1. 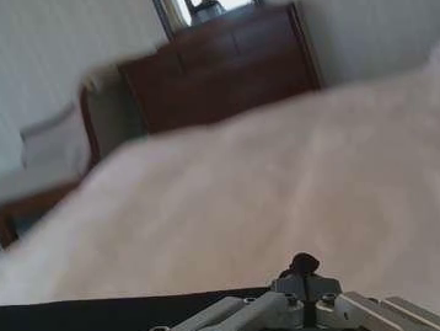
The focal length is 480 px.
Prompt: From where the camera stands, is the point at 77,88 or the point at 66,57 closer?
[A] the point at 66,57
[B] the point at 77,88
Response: [B]

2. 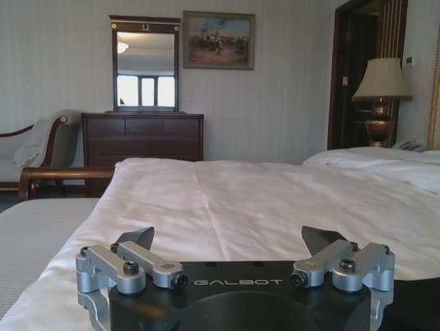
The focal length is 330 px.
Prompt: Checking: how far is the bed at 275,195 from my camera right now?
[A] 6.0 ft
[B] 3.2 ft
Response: [B]

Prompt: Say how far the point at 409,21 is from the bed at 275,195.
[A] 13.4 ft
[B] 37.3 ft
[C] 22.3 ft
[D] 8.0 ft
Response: [D]

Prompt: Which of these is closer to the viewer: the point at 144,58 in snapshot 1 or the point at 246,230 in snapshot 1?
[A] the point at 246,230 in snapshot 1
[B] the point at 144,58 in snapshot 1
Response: [A]

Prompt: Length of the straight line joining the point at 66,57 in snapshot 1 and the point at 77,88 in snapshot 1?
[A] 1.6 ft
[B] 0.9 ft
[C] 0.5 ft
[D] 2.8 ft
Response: [D]

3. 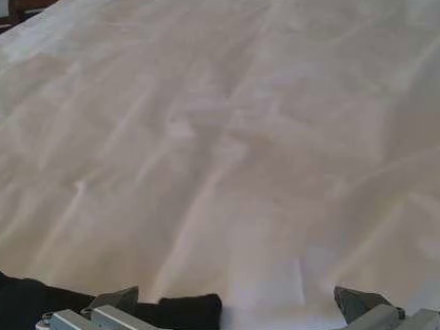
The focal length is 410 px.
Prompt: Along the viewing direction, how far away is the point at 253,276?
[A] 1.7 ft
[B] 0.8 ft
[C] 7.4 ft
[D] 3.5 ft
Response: [B]

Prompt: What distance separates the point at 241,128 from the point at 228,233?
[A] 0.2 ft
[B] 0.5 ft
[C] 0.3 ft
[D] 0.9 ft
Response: [B]

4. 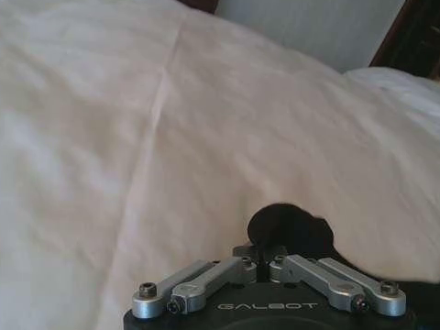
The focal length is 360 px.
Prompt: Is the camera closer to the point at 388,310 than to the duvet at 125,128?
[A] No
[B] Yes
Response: [B]

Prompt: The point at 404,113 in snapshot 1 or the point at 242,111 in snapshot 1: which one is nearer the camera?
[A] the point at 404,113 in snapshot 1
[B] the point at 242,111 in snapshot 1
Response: [A]

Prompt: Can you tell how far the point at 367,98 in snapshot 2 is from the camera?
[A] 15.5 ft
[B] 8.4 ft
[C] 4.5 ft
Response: [B]

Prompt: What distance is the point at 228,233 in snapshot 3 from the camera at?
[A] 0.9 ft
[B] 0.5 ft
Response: [A]

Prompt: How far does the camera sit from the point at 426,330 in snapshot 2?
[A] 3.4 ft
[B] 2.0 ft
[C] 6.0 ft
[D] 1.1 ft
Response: [D]

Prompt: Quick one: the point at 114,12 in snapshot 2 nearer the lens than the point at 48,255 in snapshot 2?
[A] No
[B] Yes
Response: [A]

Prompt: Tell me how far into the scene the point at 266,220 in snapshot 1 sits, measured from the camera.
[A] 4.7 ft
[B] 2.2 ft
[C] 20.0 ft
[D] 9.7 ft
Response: [B]

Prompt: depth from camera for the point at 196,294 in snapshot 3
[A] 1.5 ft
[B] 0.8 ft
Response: [B]

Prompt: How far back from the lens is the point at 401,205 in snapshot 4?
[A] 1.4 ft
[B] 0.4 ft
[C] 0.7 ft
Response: [A]

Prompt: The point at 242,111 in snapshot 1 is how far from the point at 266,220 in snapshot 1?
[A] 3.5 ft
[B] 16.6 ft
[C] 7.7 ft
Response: [C]

